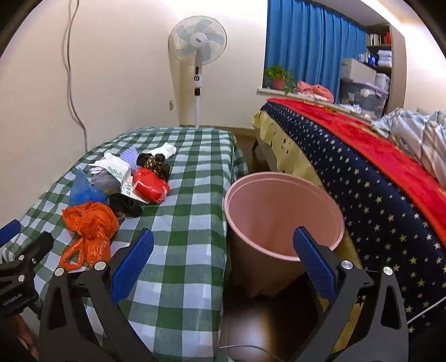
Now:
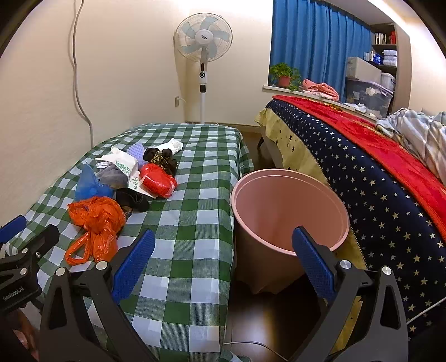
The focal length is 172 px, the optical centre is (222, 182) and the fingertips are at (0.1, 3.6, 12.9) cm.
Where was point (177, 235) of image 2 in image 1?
[169, 241]
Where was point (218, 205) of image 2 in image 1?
[210, 210]
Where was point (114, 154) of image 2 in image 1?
[108, 159]
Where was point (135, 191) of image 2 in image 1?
[127, 197]
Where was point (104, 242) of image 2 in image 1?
[97, 248]
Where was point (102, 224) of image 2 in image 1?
[95, 230]
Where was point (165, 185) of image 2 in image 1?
[157, 190]
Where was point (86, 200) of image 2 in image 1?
[80, 205]
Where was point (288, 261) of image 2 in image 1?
[282, 265]
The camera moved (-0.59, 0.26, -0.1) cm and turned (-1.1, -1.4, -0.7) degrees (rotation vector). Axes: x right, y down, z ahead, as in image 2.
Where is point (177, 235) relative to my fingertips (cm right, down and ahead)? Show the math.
Same point in image 1: (169, 241)
Lens distortion: small
Corrected for the turn = (169, 241) rotated by (1.1, 1.4, 0.7) degrees = (173, 236)
Parallax in x = 173 - 177 = -4 px, too small to triangulate
Estimated depth ~ 22.5 cm
Right of the camera ~ -6.3 cm
Down from the camera ~ 7.4 cm
Offset = (right, down, depth) - fingertips = (-6.3, 7.4, 22.5) - (0.1, 3.6, 12.9) = (-6.4, 3.8, 9.6) cm
Between the fingers? no
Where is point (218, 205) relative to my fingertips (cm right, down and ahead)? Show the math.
Same point in image 1: (210, 210)
Lens distortion: small
Corrected for the turn = (210, 210) rotated by (1.1, 1.4, 0.7) degrees = (214, 206)
Parallax in x = 214 - 218 = -4 px, too small to triangulate
Estimated depth ~ 27.4 cm
Right of the camera = (x - centre x) * depth / focal length = (218 - 222) * 27.4 / 172 = -0.6 cm
Down from the camera = (y - centre y) * depth / focal length = (205 - 182) * 27.4 / 172 = 3.7 cm
Offset = (right, down, depth) - fingertips = (-0.6, 3.7, 27.4) - (0.1, 3.6, 12.9) = (-0.7, 0.1, 14.5) cm
Between the fingers? no
